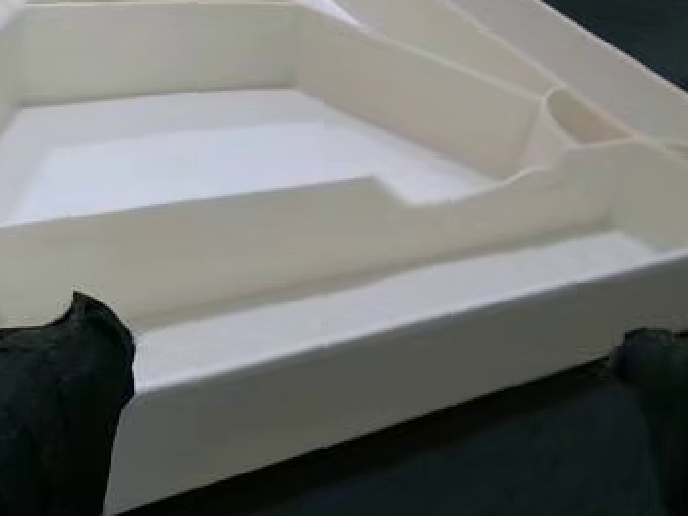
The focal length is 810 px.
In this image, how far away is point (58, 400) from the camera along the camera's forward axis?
0.08 m

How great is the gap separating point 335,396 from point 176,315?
0.160ft

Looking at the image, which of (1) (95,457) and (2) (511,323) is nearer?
(1) (95,457)

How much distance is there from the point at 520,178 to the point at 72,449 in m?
0.17

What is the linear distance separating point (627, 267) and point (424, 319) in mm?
56

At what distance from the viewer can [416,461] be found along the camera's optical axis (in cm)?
17.4

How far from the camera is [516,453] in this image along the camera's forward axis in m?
0.18

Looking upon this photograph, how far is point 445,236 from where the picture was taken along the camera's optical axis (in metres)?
0.21

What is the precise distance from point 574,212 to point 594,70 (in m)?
0.07

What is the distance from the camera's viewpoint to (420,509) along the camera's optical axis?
16.4 cm

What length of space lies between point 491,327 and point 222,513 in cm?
6.3

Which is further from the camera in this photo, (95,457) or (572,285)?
(572,285)

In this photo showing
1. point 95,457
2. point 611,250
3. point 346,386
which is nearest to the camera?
point 95,457

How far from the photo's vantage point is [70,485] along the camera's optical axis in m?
0.08

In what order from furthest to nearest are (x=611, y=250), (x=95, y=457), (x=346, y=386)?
(x=611, y=250), (x=346, y=386), (x=95, y=457)

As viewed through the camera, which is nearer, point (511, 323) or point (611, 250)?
point (511, 323)

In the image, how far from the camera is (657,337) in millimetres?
103

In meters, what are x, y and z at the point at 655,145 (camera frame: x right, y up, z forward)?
(0.094, 0.034, 0.243)

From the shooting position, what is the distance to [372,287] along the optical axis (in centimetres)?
19.2

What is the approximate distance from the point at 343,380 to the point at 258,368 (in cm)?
1.8

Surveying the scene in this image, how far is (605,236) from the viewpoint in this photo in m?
0.24

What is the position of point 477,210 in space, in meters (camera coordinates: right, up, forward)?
(0.035, 0.013, 0.214)

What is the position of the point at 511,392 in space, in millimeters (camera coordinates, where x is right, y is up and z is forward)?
(39, -32, 189)
